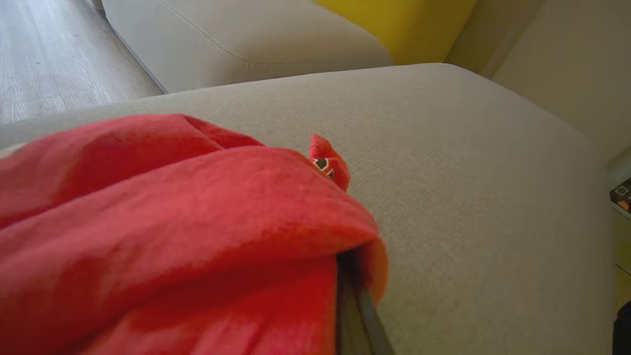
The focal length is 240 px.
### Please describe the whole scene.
A crumpled red cloth lies across a beige-grey upholstered surface, with dark gripper parts showing beside it at the bottom. Behind it is another upholstered piece in a similar colour, with a patch of yellow at the top. Light wood-look flooring is visible in the upper left.

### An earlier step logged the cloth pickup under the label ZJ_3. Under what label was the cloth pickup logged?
The label ZJ_3

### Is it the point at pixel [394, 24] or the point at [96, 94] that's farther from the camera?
point at [96, 94]

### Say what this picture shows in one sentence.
A close view of a rumpled red fabric on pale upholstered furniture, with part of a dark gripper at the bottom.

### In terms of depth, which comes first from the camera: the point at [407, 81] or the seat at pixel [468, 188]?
seat at pixel [468, 188]

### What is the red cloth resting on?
The red cloth is resting on a beige-grey upholstered surface.

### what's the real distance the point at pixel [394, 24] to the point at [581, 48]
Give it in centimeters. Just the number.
70.5

